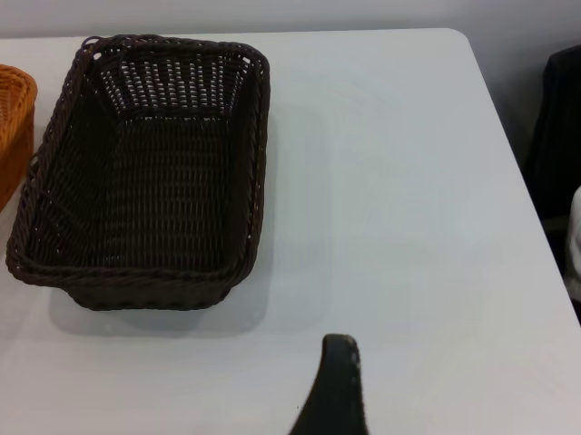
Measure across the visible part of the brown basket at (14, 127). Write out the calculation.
Real span ≈ 13.0 cm
Edge pixels: (19, 69), (19, 186)
Span in the image = 186 - 69 = 117 px
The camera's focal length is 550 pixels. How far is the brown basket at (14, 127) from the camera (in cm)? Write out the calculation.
Distance = focal length · real span / span in the image = 550 · 13.0 / 117 = 61.1 cm
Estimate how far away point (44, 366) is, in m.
0.485
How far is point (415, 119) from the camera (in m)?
0.665
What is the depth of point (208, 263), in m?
0.543
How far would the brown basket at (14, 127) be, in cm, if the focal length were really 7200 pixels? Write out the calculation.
Distance = focal length · real span / span in the image = 7200 · 13.0 / 117 = 800.0 cm
